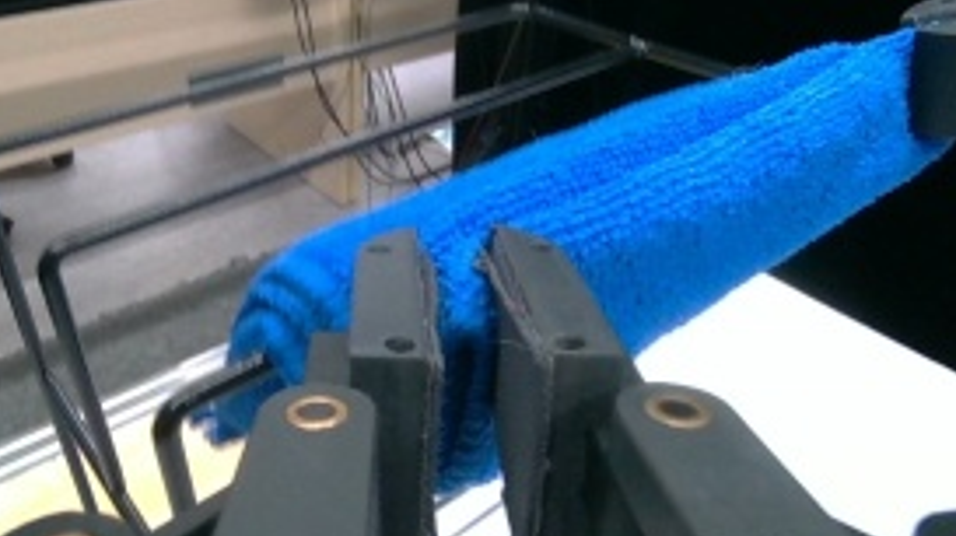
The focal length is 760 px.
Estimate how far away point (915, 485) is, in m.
0.43
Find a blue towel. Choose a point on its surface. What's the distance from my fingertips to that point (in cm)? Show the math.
Where the fingertips would meet: pixel (440, 299), depth ≈ 11.4 cm
Blue towel: pixel (681, 190), depth ≈ 13.0 cm
Forward = object depth − fingertip depth = 13.0 − 11.4 = 1.6 cm
Right of the fingertips ≈ 4.3 cm
Down from the fingertips ≈ -1.7 cm
Distance = √(forward² + right² + down²) = √(1.6² + 4.3² + (-1.7)²) = 4.9 cm
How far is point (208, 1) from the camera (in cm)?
140.2
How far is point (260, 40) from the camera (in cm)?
150.9
